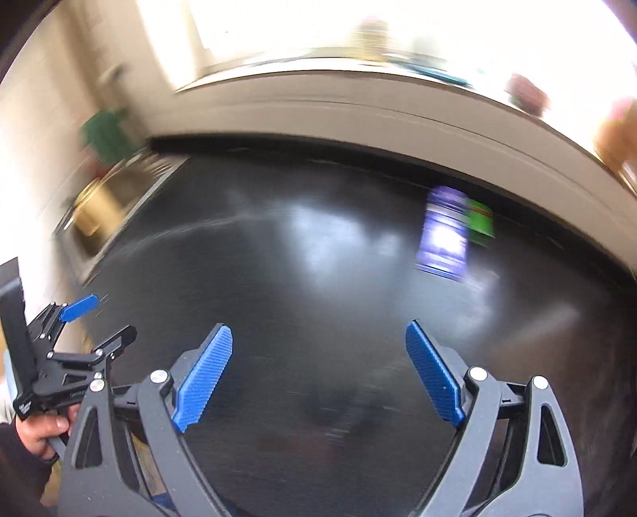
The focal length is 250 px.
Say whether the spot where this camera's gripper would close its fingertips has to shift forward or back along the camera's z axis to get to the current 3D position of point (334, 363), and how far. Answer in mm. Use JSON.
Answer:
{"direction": "forward", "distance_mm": 112}

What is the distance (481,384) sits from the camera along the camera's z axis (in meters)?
0.062

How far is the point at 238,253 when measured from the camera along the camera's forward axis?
0.332 m

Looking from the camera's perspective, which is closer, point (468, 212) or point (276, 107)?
point (468, 212)

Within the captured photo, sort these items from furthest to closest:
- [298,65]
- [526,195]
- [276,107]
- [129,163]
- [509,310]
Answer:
[129,163], [276,107], [298,65], [526,195], [509,310]

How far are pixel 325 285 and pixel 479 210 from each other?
0.243 metres

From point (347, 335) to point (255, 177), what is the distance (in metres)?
0.322

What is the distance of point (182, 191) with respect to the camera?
1.434 feet

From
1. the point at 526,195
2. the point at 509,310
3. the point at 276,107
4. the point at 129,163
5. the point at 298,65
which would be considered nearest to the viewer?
the point at 509,310

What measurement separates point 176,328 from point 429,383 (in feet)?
1.022

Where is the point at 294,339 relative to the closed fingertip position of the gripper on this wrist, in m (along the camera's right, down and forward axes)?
(-0.030, 0.050, 0.131)

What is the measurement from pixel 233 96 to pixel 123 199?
1.994ft

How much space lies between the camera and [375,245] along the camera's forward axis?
0.311m

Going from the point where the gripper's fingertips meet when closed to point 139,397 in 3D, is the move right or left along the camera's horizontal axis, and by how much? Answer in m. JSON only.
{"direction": "left", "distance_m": 0.060}

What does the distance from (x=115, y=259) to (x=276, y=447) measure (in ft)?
1.480

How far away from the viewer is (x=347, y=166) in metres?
0.397

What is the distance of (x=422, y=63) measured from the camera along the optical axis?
9.69 inches

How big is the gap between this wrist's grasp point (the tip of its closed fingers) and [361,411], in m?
0.146

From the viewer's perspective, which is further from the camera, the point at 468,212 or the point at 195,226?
the point at 195,226

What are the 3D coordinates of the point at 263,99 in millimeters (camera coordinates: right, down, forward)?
(-101, -289, 359)

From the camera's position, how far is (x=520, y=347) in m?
0.209

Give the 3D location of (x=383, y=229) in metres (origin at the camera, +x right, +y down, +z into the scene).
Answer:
(0.086, -0.043, 0.322)

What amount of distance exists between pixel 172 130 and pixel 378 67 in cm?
58.3

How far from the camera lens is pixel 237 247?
0.337m

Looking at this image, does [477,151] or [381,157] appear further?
[381,157]

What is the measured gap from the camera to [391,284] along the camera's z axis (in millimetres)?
279

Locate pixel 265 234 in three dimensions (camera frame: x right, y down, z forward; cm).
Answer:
(-7.8, -3.9, 34.3)
